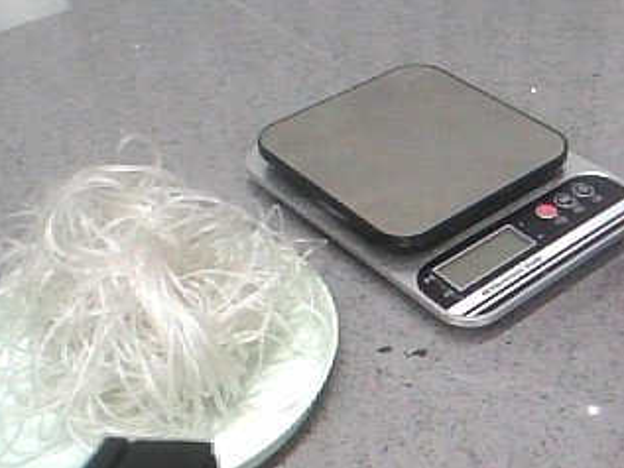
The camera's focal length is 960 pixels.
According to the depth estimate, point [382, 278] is 51.0cm from the camera.
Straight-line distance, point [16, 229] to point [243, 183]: 13.0cm.
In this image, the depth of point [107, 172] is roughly 44.5cm.
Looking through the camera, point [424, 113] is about 57.1cm away.
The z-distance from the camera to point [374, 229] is 48.8cm.
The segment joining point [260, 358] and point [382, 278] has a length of 9.0cm.
